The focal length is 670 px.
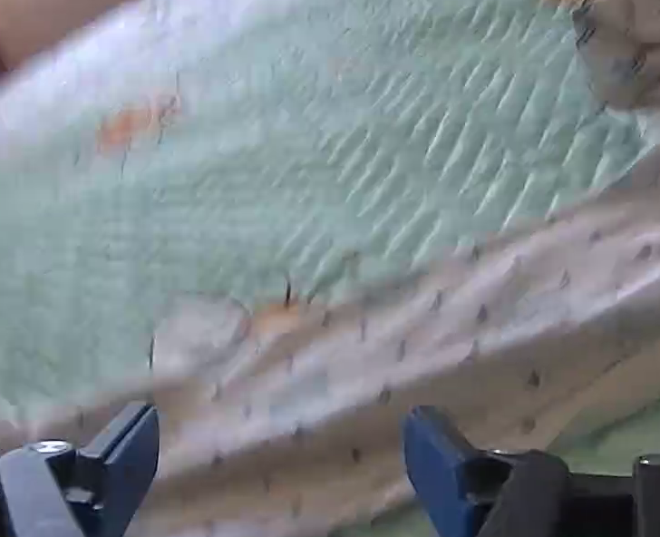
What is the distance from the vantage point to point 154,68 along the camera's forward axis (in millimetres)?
772

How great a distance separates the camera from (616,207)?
0.223 metres

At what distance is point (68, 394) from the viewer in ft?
0.999

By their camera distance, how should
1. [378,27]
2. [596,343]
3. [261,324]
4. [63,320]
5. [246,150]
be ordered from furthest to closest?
[378,27] > [246,150] > [63,320] > [261,324] > [596,343]

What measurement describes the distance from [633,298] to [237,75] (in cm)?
47.7

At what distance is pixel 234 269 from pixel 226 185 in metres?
0.097

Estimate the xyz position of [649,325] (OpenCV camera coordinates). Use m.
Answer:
(0.093, 0.017, 0.181)

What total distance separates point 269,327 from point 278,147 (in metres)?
0.174

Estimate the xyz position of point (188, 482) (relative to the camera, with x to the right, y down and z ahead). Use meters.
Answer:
(-0.041, 0.062, 0.187)

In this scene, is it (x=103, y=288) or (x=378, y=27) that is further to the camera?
(x=378, y=27)

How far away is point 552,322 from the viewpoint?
18.9 cm

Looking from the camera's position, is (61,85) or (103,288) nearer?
(103,288)

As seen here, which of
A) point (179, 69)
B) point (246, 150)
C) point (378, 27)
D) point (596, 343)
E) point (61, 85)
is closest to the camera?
point (596, 343)

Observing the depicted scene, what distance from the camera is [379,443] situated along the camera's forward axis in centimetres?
19.3

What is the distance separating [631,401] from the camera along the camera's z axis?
179 millimetres

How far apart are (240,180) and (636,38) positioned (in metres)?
0.245

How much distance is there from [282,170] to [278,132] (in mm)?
56

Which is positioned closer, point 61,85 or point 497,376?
point 497,376

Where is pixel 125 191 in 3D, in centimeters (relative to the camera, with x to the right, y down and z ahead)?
(-14.9, -5.6, 47.9)

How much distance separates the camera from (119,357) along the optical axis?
313 mm

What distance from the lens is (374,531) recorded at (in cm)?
18.5

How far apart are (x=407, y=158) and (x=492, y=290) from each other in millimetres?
140

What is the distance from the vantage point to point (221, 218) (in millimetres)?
383
